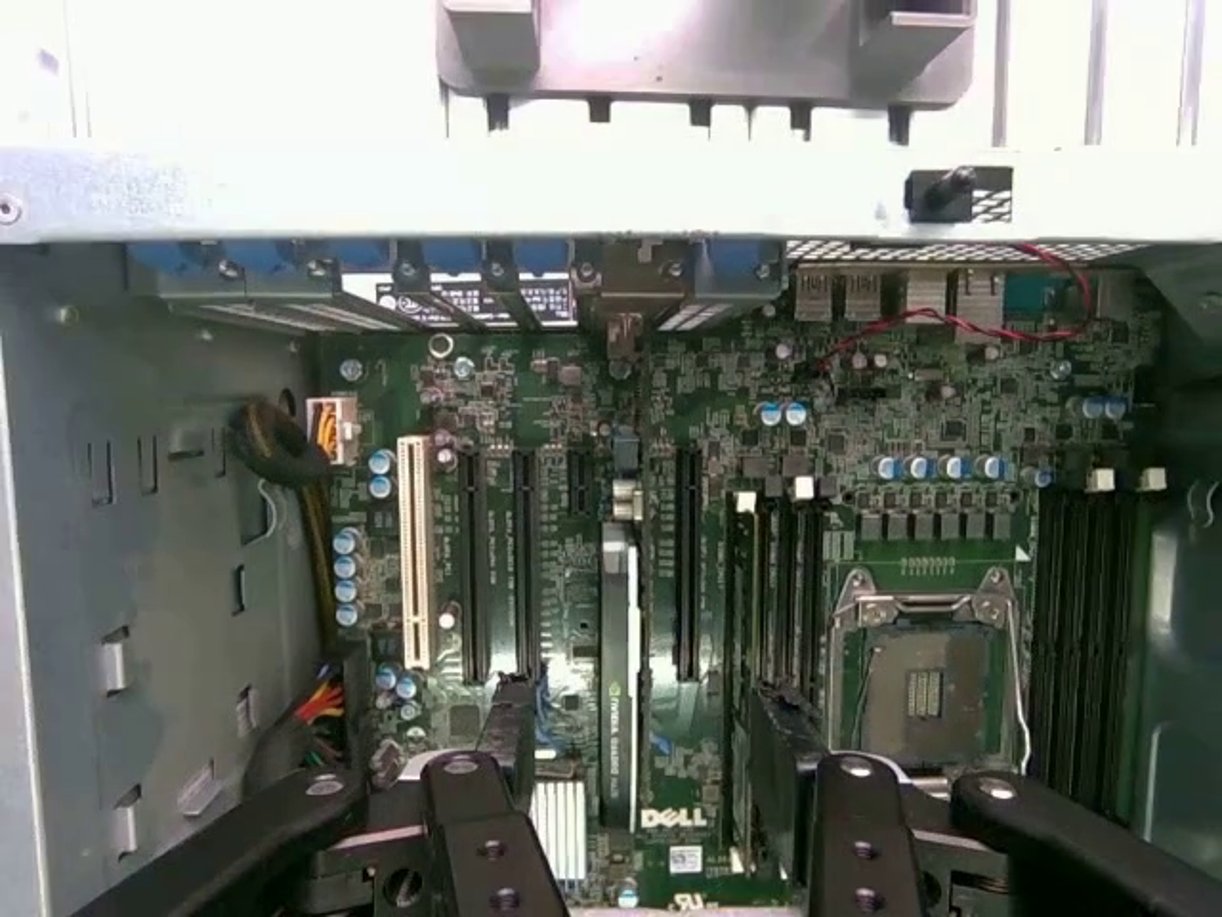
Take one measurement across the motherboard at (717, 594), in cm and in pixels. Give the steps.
Actual size ≈ 27.4 cm
Endpoints: (344, 632), (1039, 562)
Size in pixels = √((1039 - 344)² + (632 - 562)²) = 699 px
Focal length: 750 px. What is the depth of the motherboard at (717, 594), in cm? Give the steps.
Depth = focal length · actual size / size in pixels = 750 · 27.4 / 699 = 29.4 cm
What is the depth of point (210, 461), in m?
0.211
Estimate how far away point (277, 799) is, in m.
0.093
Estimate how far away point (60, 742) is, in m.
0.150
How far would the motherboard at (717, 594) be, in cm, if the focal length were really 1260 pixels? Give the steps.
Depth = focal length · actual size / size in pixels = 1260 · 27.4 / 699 = 49.4 cm
